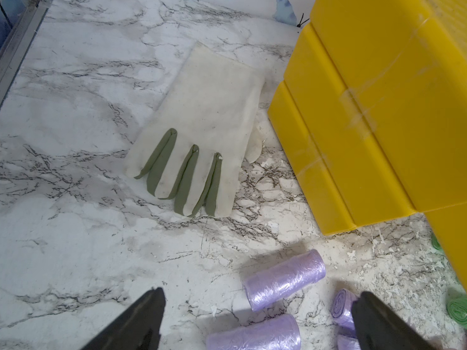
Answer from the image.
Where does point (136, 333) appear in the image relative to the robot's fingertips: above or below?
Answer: below
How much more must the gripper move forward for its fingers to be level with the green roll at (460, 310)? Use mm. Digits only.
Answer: 122
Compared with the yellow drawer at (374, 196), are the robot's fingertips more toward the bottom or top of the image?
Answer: bottom
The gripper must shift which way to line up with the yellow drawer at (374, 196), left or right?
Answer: right
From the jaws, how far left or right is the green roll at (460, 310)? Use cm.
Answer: 28 to the right
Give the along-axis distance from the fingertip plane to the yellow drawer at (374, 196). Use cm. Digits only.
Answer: 11
